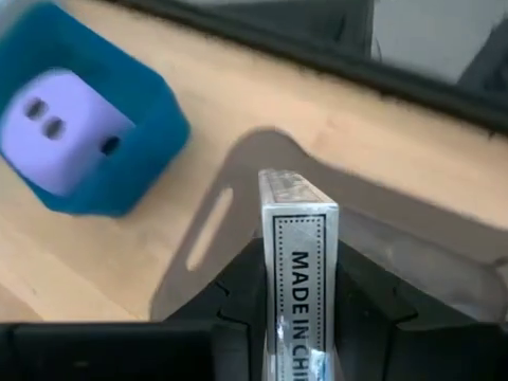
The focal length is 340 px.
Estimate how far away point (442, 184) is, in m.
0.242
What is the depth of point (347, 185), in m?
0.260
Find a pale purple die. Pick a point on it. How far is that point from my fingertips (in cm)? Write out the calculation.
Where the fingertips would meet: at (292, 250), depth ≈ 10.9 cm
Pale purple die: at (61, 125), depth ≈ 24.1 cm
Ahead = object depth - fingertip depth = 24.1 - 10.9 = 13.2 cm
Right of the fingertips ≈ -15.2 cm
Down from the fingertips ≈ -6.6 cm
Distance = √(ahead² + right² + down²) = √(13.2² + (-15.2)² + (-6.6)²) = 21.2 cm
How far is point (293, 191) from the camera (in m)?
0.102
